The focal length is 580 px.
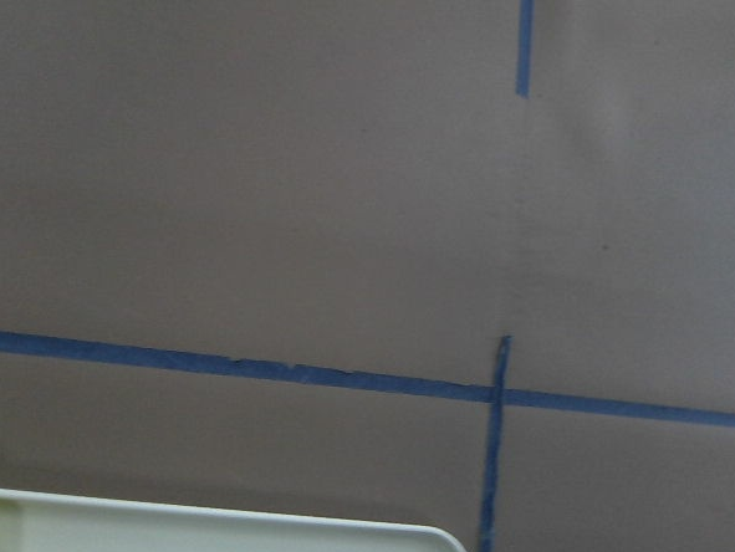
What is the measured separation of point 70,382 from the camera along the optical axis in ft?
0.951

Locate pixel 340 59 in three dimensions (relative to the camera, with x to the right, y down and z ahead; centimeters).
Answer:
(-1.7, -13.6, 36.6)

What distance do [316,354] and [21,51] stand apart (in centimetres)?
22.5

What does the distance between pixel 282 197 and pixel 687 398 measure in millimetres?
319

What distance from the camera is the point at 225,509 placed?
0.992 feet

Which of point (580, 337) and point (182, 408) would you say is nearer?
point (182, 408)

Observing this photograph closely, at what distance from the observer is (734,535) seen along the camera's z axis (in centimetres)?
40.8

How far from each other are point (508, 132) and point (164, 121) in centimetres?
22.2

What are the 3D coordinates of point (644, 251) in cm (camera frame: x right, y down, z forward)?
(20.3, -1.8, 42.1)

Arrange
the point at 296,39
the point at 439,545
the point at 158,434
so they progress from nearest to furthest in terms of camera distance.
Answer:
1. the point at 158,434
2. the point at 439,545
3. the point at 296,39

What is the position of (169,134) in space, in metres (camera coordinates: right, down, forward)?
(-0.110, -0.079, 0.325)

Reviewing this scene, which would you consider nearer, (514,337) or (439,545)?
(439,545)

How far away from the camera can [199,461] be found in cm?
30.2

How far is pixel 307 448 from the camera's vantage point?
0.321 metres

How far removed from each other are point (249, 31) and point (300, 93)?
4.7 centimetres

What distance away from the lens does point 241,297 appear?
1.060ft

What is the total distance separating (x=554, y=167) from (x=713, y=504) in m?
0.266

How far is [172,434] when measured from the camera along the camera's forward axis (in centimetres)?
30.1

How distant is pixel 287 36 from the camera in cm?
35.7

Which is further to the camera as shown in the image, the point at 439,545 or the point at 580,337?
the point at 580,337

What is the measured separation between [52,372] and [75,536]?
0.080m

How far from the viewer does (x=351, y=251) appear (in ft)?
1.141

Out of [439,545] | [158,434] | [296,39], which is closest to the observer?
[158,434]
